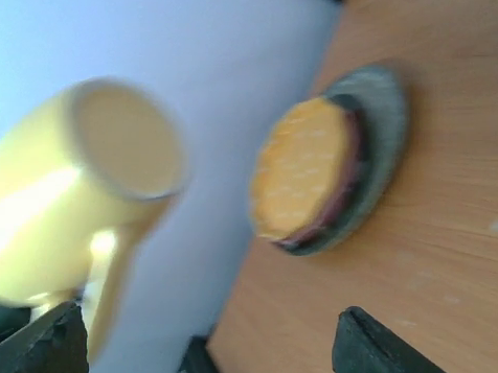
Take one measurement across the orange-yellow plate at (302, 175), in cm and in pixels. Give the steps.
Actual span ≈ 19.4 cm
Opposite edges: (261, 235), (335, 104)
Span in pixels = √((335 − 261)² + (235 − 104)²) = 150 px
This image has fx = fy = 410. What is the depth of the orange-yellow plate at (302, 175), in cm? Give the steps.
Distance from the camera = focal length × actual span / span in pixels = 410 × 19.4 / 150 = 53.0 cm
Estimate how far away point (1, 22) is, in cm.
66.7
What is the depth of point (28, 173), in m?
0.156
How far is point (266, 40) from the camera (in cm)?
78.0
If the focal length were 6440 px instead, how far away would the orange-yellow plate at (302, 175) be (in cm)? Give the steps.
Distance from the camera = focal length × actual span / span in pixels = 6440 × 19.4 / 150 = 832.9 cm
